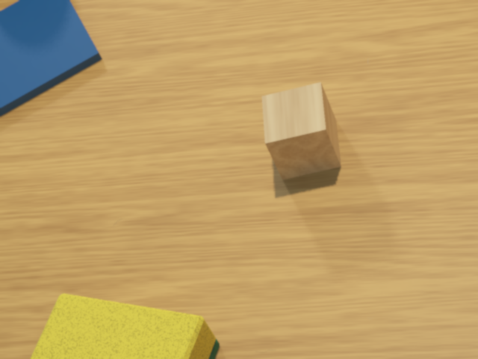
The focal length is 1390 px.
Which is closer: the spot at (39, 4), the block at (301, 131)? The block at (301, 131).
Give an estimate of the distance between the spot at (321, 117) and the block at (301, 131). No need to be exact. 14 millimetres.
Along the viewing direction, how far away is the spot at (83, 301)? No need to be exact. 769 millimetres.
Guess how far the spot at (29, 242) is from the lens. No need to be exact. 848 millimetres.
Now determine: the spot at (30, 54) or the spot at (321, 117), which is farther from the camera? The spot at (30, 54).
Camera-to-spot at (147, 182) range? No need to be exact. 847 millimetres.
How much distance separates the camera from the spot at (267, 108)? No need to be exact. 804 millimetres.
